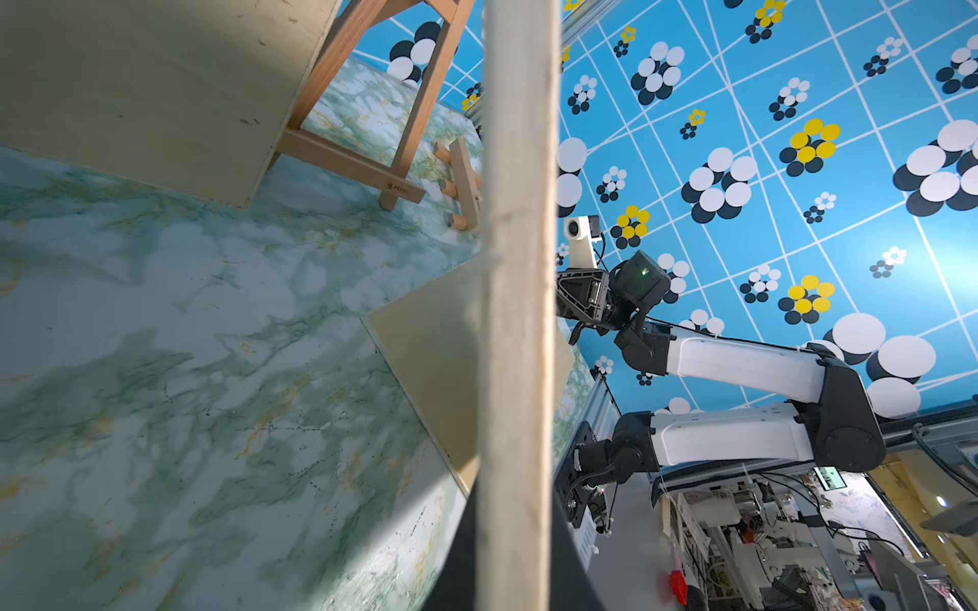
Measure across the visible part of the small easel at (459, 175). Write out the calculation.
Physical span ≈ 18.4 cm
Edge pixels: (453, 141), (470, 232)
Span in the image = √((470 − 453)² + (232 − 141)²) = 93 px
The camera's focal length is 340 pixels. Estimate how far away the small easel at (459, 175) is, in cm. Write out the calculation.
Distance from the camera = focal length × physical span ÷ span in the image = 340 × 18.4 ÷ 93 = 67.3 cm
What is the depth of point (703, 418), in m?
0.50
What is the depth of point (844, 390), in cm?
40.8
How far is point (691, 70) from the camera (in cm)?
71.9
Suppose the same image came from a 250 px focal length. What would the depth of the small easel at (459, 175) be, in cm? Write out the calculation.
Distance from the camera = focal length × physical span ÷ span in the image = 250 × 18.4 ÷ 93 = 49.5 cm
